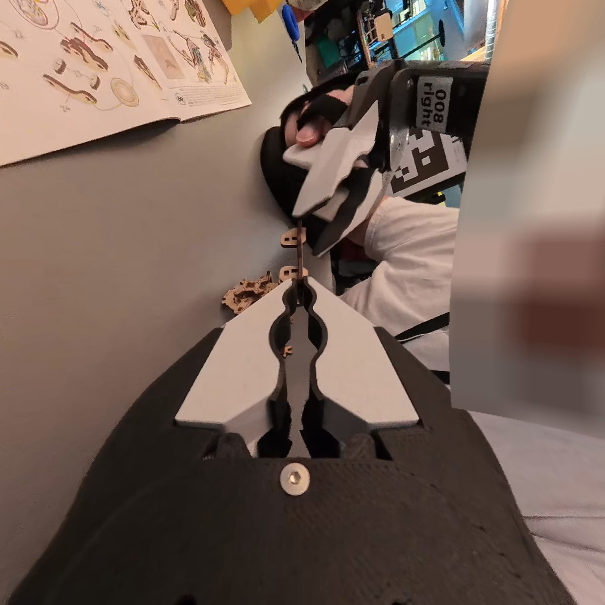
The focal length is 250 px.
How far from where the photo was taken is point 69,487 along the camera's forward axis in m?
0.108

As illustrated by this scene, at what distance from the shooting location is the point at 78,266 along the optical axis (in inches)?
5.00

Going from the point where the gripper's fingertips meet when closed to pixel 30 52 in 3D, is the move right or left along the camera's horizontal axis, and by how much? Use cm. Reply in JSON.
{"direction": "left", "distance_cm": 12.9}

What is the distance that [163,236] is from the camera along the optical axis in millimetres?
172

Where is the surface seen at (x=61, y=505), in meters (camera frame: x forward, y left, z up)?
(0.105, 0.099, -0.084)

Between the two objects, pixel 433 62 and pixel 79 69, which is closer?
pixel 79 69

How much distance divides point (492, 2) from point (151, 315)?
7.015 metres

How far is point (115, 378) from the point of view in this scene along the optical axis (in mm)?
131

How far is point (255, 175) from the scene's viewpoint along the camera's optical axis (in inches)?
11.58

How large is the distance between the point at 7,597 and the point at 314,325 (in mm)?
144

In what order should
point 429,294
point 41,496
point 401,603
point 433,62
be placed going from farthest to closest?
point 429,294 > point 433,62 > point 41,496 > point 401,603

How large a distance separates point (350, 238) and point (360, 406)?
0.503 meters

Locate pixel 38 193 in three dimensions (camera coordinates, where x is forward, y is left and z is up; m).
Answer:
(0.119, 0.124, 0.051)

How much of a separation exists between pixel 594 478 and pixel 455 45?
7196mm

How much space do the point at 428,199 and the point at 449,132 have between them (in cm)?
162.5

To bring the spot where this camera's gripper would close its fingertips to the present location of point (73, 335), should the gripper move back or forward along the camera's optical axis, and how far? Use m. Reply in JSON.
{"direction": "back", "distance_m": 0.033}

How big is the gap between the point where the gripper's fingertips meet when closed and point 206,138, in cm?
17.9

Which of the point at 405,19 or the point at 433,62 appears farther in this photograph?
the point at 405,19

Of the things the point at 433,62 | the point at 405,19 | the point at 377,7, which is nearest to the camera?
the point at 433,62

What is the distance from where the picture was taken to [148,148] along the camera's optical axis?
0.176m

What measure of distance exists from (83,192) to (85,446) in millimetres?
127

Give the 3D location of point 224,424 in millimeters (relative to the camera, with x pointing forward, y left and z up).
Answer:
(64, 20, -31)

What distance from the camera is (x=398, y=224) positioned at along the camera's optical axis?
47.0 centimetres

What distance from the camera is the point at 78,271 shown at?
126 mm

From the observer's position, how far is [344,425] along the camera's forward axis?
68 mm

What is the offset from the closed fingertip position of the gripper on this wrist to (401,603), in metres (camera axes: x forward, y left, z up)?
(-0.116, -0.015, -0.058)

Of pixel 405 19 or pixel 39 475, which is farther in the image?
pixel 405 19
